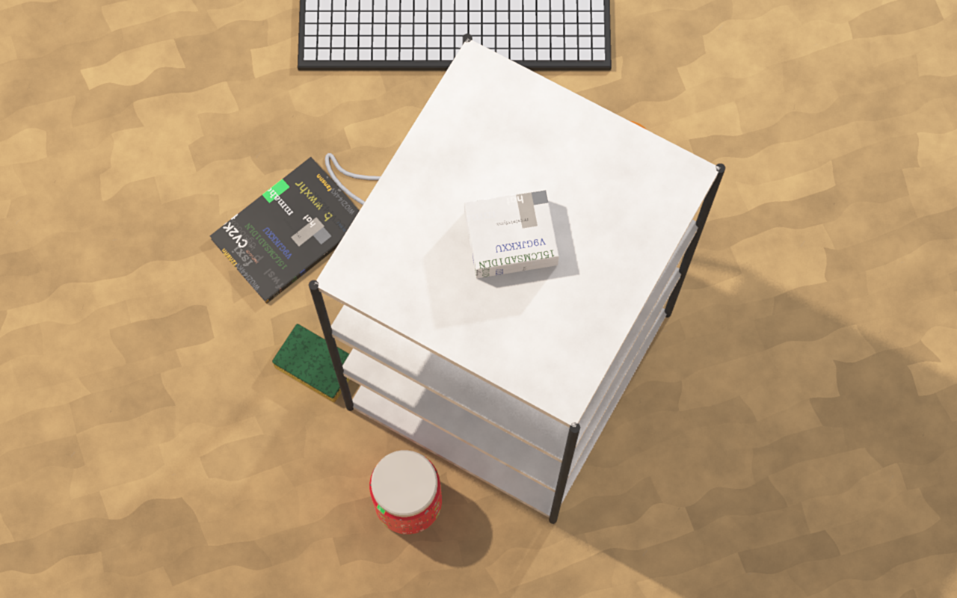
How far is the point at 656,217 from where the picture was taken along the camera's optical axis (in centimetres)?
176.7

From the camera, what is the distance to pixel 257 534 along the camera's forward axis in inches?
86.41

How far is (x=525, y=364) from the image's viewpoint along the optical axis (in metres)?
1.720

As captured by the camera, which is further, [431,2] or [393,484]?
[431,2]

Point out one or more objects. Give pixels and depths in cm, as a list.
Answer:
- keyboard [442,29]: 238.7 cm
- book [286,229]: 230.2 cm

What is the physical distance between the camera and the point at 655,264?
175.2 cm

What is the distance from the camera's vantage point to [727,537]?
2194 mm

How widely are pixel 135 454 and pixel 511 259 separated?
0.734m

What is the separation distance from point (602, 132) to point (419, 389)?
438mm

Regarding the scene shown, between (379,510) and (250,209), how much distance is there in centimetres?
47.1

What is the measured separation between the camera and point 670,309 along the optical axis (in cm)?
224.4

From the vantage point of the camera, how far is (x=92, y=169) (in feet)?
7.688

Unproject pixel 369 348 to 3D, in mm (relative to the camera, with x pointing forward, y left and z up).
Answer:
(1902, 120, -55)

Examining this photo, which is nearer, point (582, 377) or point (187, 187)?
point (582, 377)

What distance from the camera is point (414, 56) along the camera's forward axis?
237.5 centimetres

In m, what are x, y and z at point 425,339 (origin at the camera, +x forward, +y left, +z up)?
(1.728, 0.053, -0.041)

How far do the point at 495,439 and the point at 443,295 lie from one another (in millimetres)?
352

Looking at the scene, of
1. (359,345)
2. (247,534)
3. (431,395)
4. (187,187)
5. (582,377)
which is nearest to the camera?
(582,377)
